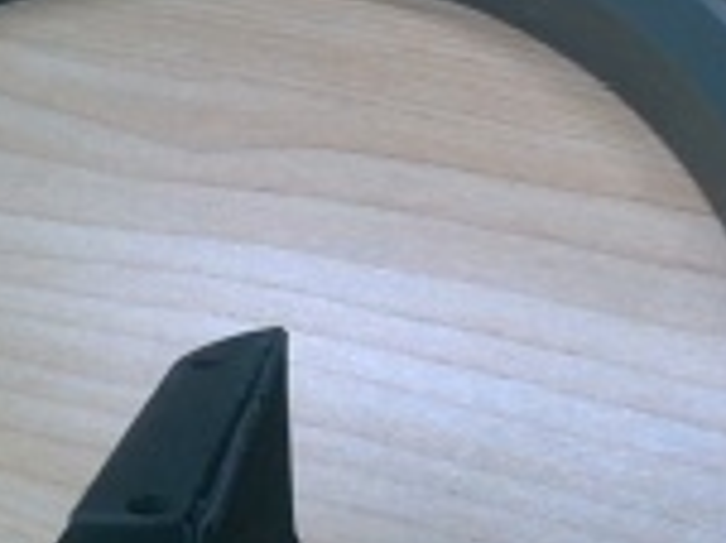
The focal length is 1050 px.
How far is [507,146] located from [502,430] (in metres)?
0.055

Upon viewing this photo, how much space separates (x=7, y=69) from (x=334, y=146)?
0.075m

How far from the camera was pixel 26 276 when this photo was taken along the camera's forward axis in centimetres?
18.2

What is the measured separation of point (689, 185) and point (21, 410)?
0.365ft

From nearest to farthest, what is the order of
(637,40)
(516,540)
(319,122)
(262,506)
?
(262,506)
(516,540)
(637,40)
(319,122)

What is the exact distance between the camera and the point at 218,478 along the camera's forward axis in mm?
78

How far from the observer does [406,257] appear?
0.552ft

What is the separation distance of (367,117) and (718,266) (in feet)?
0.224

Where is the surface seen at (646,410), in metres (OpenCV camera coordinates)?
(0.040, 0.020, 0.143)

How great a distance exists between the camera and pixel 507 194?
0.172 meters

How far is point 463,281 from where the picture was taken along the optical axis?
0.163 meters

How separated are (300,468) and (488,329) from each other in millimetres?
35

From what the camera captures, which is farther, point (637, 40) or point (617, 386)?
point (637, 40)

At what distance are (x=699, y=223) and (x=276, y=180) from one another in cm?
7.2

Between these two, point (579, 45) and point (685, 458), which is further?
point (579, 45)

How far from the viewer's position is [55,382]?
16.7cm

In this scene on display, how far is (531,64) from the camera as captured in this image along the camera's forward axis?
7.48 inches

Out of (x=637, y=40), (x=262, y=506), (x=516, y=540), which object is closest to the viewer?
(x=262, y=506)

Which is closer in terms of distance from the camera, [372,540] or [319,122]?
[372,540]

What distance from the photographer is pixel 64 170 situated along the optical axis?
0.645 ft

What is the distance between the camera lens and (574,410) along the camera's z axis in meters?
0.145

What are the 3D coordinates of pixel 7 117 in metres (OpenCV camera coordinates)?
(-0.068, -0.029, 0.209)

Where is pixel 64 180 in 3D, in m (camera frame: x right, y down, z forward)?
(-0.053, -0.016, 0.195)
